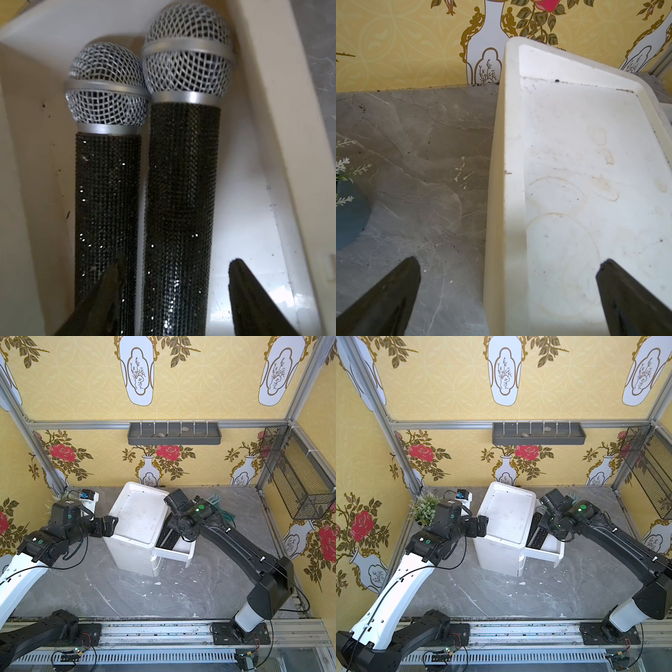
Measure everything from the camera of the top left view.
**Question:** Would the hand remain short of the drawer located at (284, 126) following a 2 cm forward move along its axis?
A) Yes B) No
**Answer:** B)

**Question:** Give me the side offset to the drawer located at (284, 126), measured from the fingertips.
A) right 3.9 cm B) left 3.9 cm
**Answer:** A)

